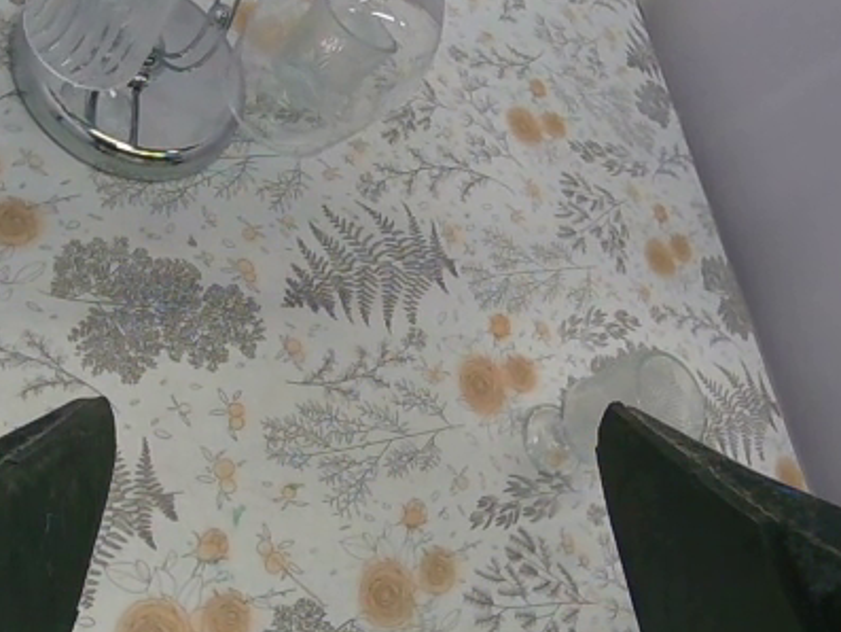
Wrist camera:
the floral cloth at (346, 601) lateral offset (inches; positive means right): -0.4
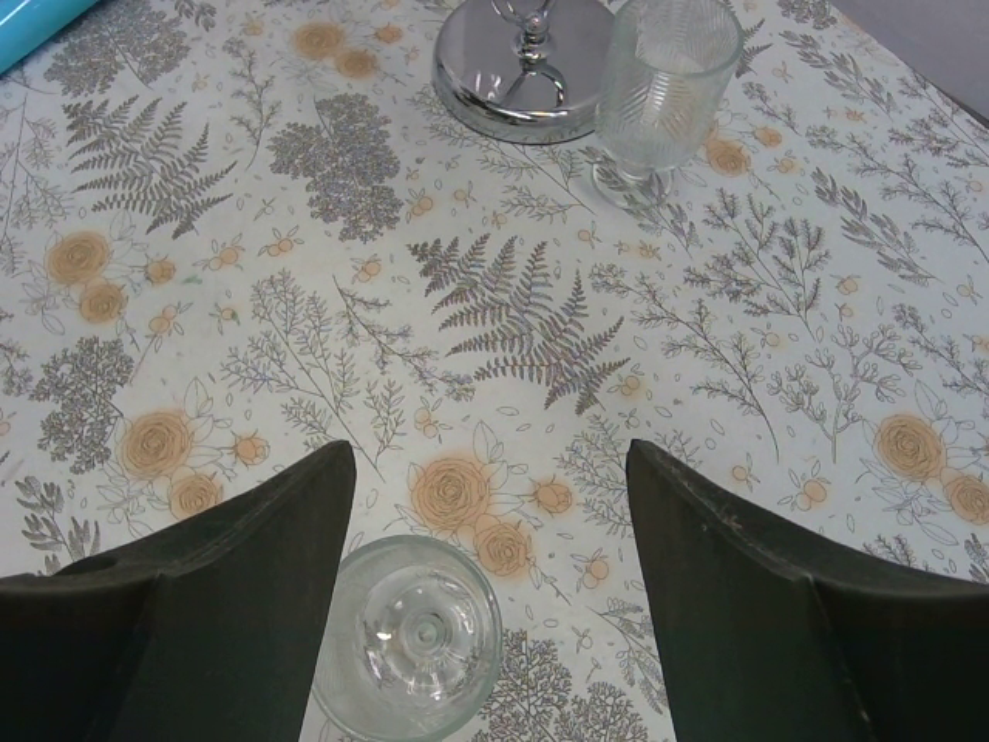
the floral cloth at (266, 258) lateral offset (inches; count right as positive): -5.8
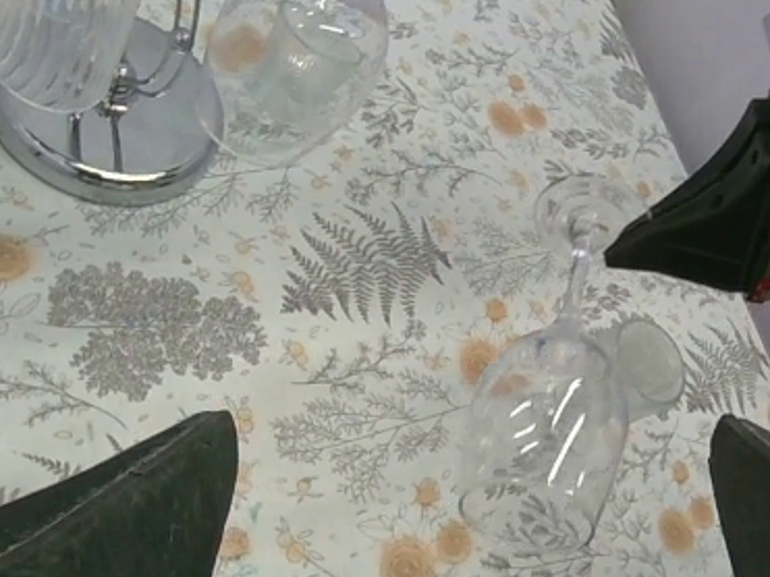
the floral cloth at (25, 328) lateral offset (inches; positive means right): -10.2
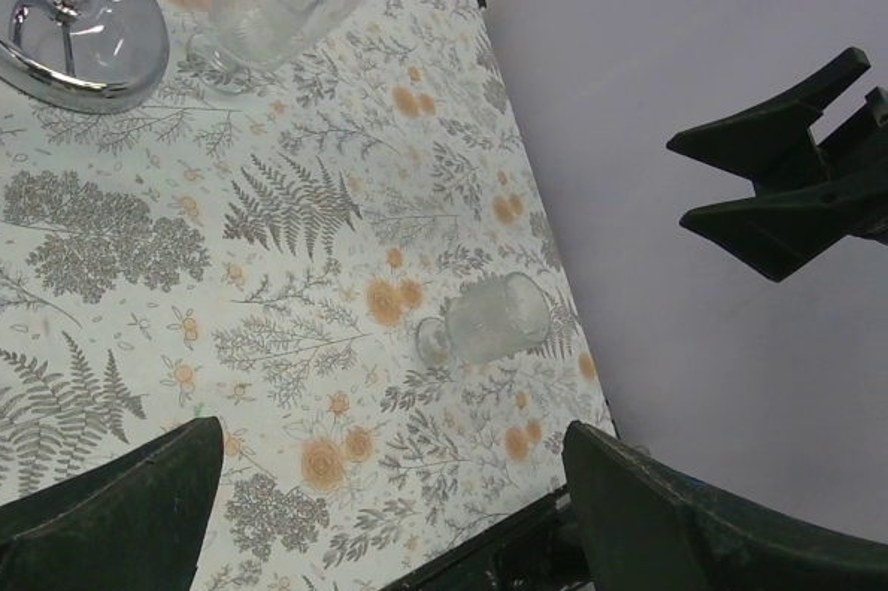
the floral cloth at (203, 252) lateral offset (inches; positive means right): -5.7
